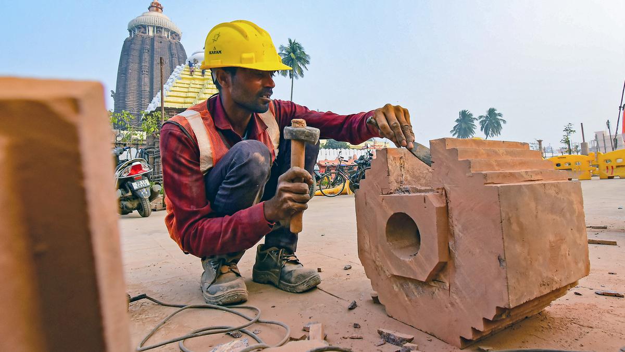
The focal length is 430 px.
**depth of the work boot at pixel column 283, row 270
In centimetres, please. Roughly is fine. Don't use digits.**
one hundred sixty-eight centimetres

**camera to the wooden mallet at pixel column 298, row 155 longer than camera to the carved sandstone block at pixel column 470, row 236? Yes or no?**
yes

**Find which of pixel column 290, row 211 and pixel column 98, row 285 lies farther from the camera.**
pixel column 290, row 211

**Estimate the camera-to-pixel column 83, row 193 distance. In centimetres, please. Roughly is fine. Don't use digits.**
forty-nine centimetres

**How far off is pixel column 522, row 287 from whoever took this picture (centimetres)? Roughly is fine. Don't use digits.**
one hundred five centimetres

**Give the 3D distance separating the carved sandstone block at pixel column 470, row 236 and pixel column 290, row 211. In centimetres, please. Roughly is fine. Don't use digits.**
fifty-four centimetres

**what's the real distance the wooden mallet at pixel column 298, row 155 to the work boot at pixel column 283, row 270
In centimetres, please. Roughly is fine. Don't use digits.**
fifty-three centimetres

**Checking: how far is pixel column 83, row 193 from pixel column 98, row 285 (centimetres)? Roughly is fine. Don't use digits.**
eleven centimetres

